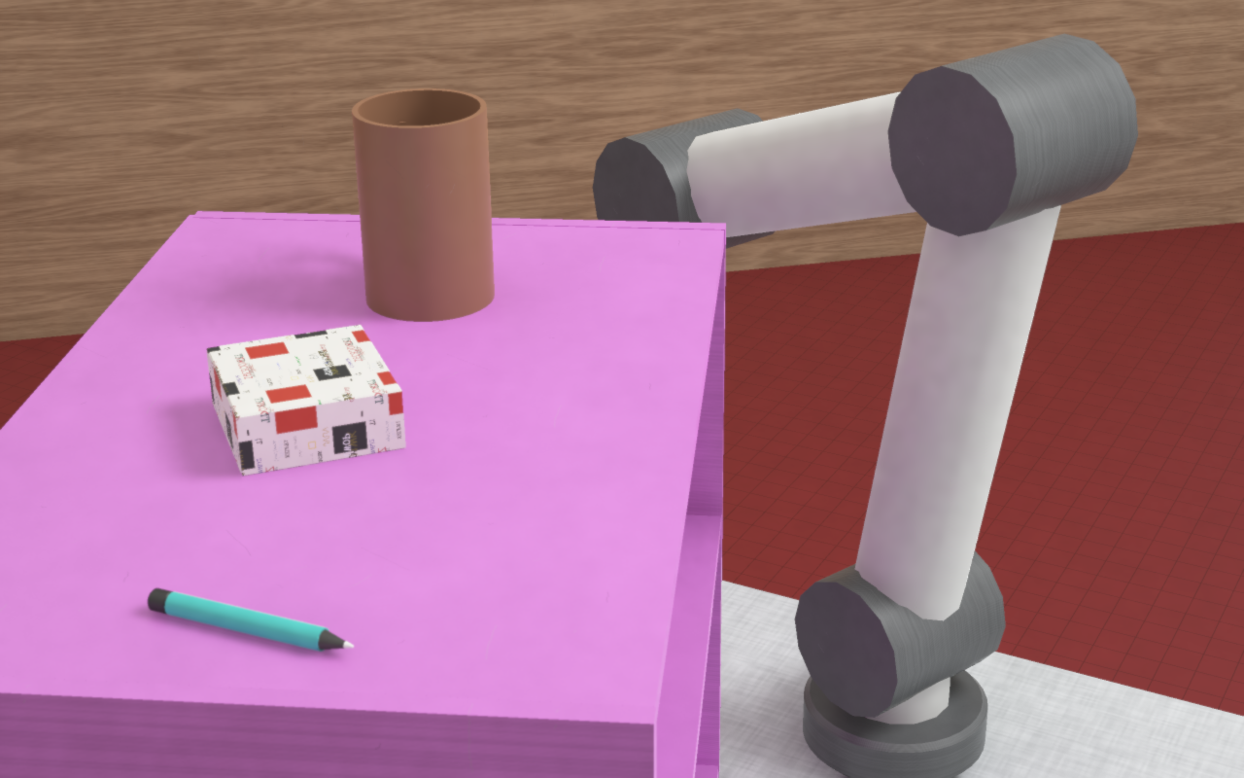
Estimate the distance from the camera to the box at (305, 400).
2.8 ft.
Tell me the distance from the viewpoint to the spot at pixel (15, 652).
2.4 ft.
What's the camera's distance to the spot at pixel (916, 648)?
4.0 ft.
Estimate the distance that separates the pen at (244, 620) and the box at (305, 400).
0.5 ft.
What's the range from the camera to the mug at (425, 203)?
3.2 ft.
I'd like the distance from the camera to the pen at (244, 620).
2.4 ft.
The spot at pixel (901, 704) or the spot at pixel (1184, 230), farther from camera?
The spot at pixel (1184, 230).
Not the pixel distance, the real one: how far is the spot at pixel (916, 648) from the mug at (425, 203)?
1.5 ft.
